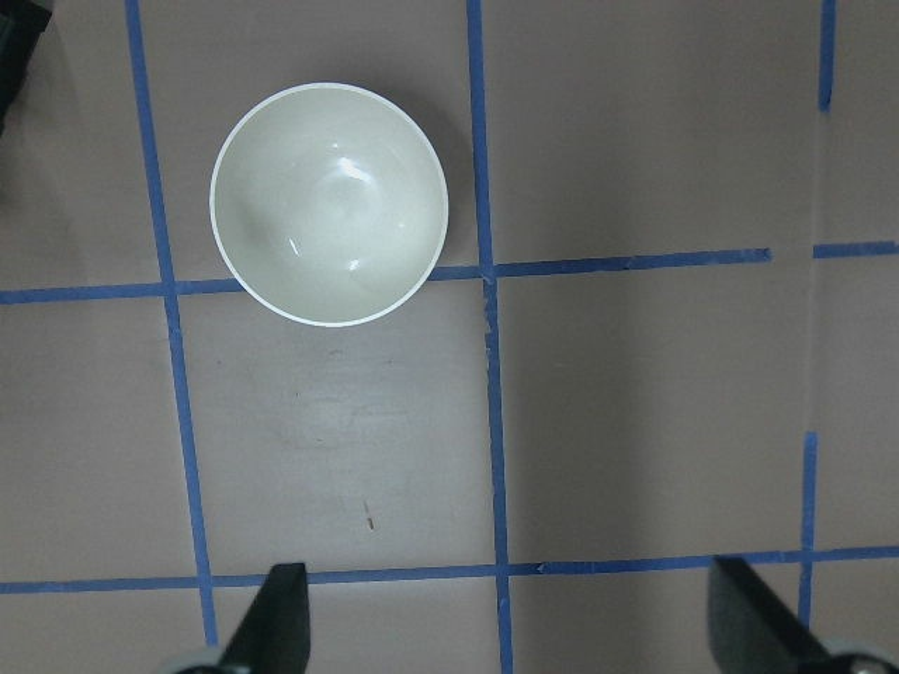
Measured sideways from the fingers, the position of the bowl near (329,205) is 10.5 centimetres left.
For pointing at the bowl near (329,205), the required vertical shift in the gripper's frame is up.
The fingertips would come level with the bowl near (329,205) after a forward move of 33.0 centimetres.
